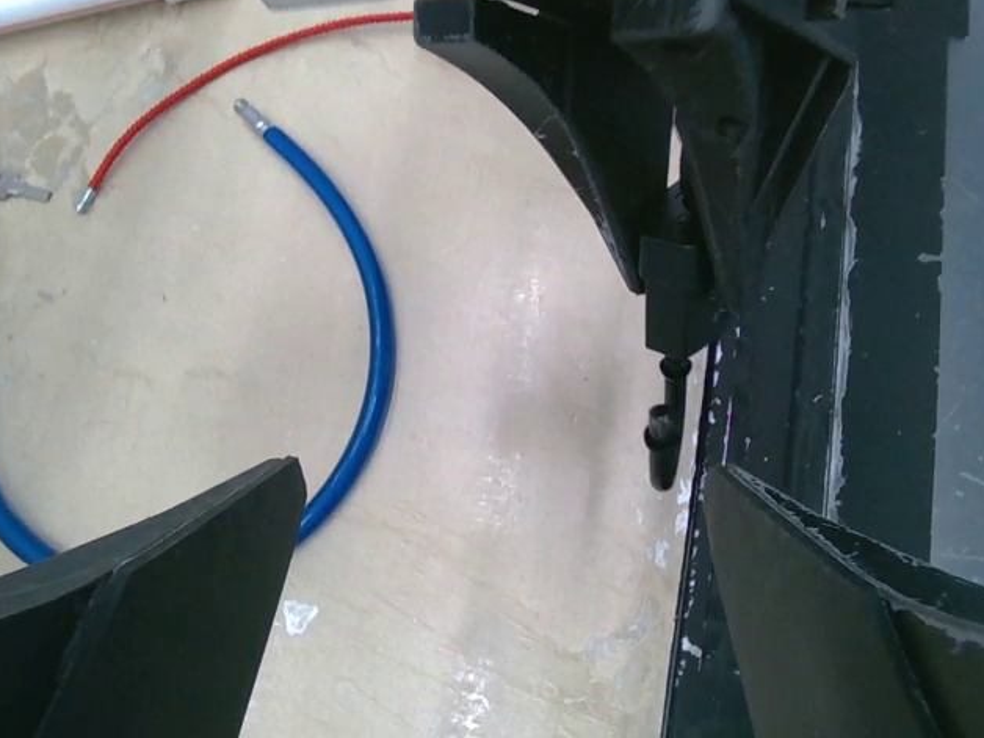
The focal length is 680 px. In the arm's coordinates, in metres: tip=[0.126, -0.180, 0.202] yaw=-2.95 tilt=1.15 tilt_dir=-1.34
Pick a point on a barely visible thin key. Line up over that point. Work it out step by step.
Barely visible thin key: at (7, 188)
Spot straight below the gripper: (549, 535)
Error right in the image ~ -0.324 m
Error up in the image ~ 0.199 m
Image right, in the arm's axes = (cos(yaw), sin(yaw)) = (cos(-2.95), sin(-2.95)) = (-0.982, -0.190)
Image up, in the arm's axes = (-sin(yaw), cos(yaw)) = (0.190, -0.982)
Move = error right * image right + error up * image up = -0.324 * (-0.982, -0.190) + 0.199 * (0.190, -0.982) = (0.356, -0.134) m
New position = tip + move = (0.126, -0.180) + (0.356, -0.134) = (0.482, -0.314) m
Length of the move = sqrt(0.356**2 + (-0.134)**2) = 0.380 m
Lined up before the move (within 0.02 m)? 0.380 >= 0.02, so no
